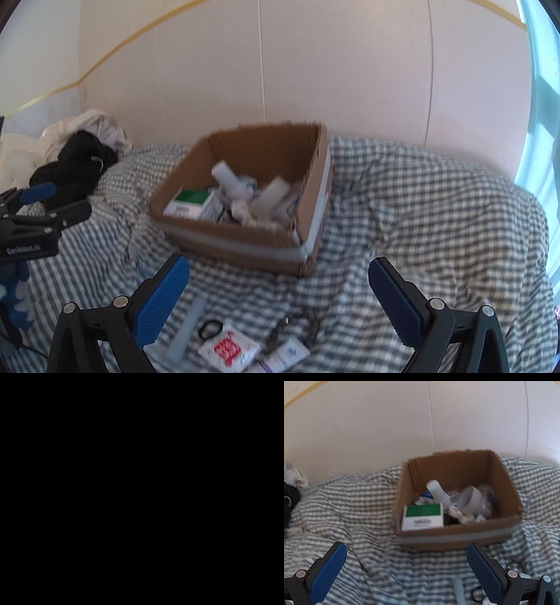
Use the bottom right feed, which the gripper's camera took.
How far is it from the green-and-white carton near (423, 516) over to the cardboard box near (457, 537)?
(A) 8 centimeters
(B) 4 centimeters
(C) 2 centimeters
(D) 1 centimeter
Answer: (A) 8 centimeters
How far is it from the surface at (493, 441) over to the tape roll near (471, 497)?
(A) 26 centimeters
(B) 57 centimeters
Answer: (A) 26 centimeters
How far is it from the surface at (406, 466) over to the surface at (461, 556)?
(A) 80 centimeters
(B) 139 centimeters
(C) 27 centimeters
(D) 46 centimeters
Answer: (C) 27 centimeters
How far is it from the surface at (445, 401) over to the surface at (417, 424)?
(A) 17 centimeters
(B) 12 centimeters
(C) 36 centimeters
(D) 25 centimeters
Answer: (B) 12 centimeters
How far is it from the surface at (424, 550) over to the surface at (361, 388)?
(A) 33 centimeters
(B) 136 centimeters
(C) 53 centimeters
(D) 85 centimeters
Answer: (C) 53 centimeters
